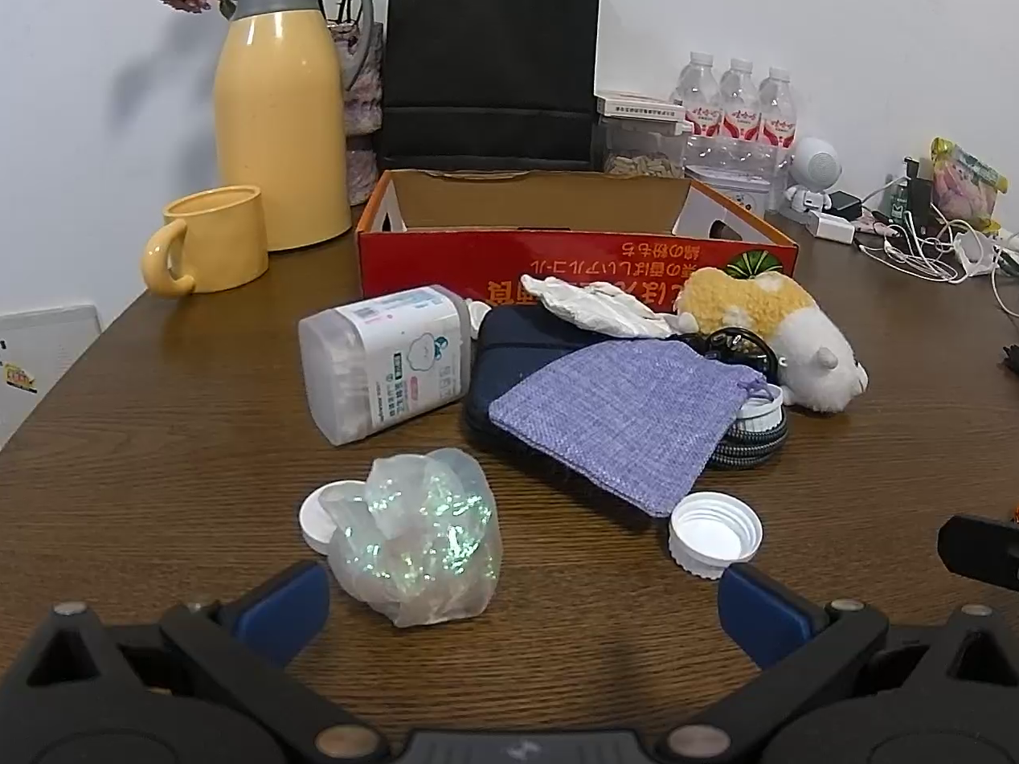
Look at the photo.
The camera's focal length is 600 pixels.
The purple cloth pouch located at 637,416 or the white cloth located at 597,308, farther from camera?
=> white cloth
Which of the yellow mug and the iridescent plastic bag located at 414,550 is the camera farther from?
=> yellow mug
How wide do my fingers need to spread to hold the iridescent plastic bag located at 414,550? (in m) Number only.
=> 0.058
